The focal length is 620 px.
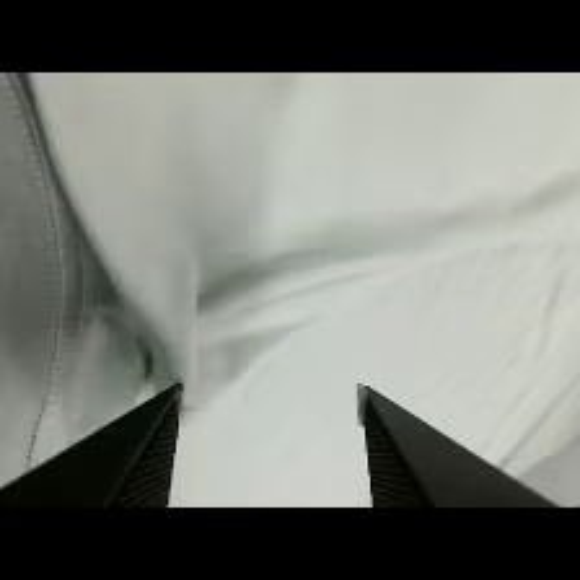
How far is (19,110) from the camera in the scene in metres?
0.161

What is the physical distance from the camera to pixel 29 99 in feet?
0.531
